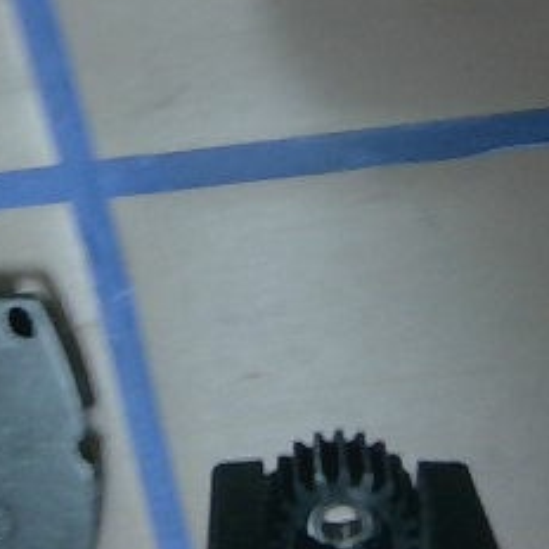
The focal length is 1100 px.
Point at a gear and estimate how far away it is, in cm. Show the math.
Pixel: (346, 524)
Opposite edges: (273, 518), (417, 518)
Apparent span = 417 - 273 = 144 px
Real span ~ 1.9 cm
Distance = focal length * real span / apparent span = 1100 * 1.9 / 144 = 14.5 cm
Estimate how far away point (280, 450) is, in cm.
28.9
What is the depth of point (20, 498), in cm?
29.0
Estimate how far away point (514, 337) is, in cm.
27.2
